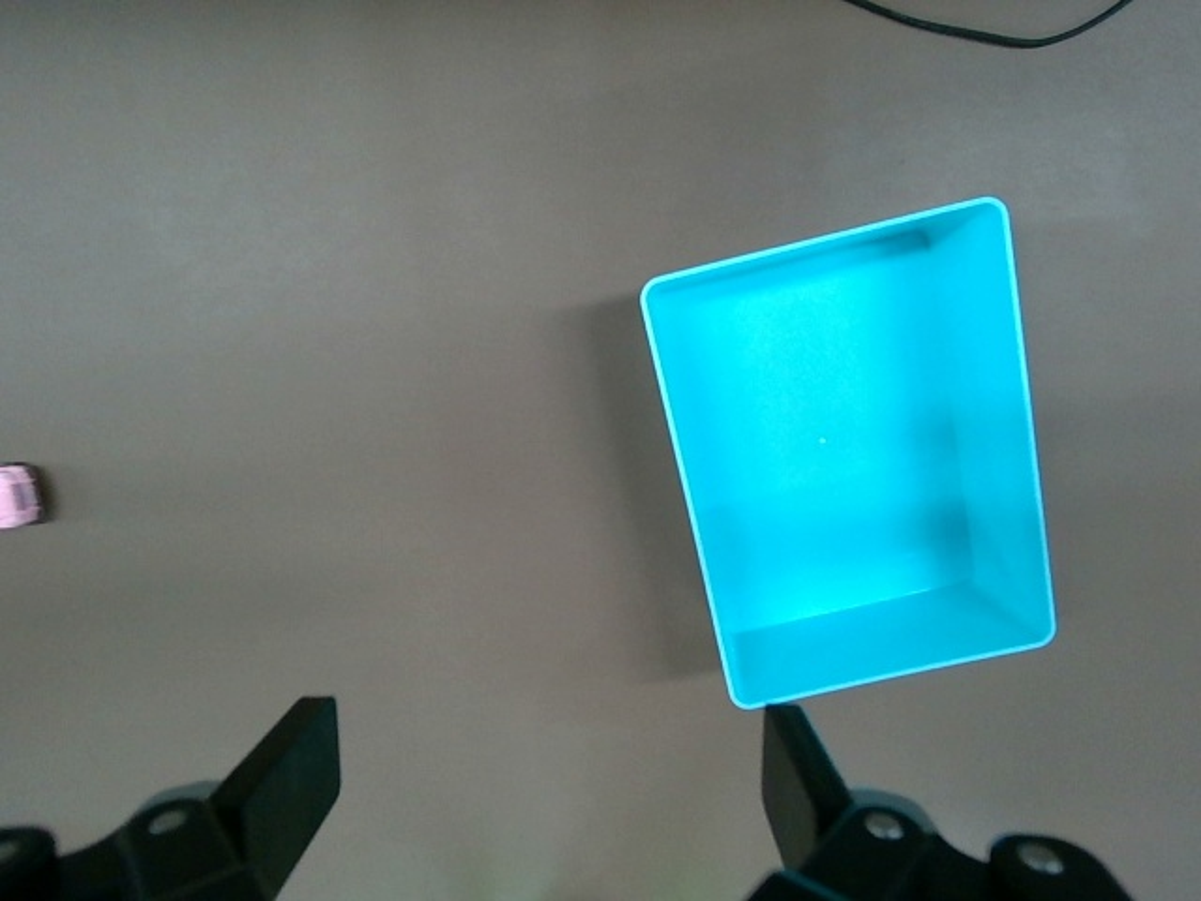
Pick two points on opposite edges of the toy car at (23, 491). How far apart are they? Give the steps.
True size ≈ 5.4 cm
Edge pixels: (23, 462), (23, 526)
Size in pixels = 526 − 462 = 64 px
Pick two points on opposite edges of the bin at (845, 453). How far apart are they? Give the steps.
True size ≈ 25.7 cm
Edge pixels: (685, 493), (1033, 417)
Size in pixels = √((1033 − 685)² + (493 − 417)²) = 356 px
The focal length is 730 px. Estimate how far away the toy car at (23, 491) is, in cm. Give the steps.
Distance from the camera = focal length × true size ÷ size in pixels = 730 × 5.4 ÷ 64 = 61.6 cm
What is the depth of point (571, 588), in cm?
62.3
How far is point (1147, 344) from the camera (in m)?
0.57
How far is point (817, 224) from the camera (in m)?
0.56
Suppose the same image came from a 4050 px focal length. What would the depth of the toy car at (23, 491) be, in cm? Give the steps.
Distance from the camera = focal length × true size ÷ size in pixels = 4050 × 5.4 ÷ 64 = 341.7 cm
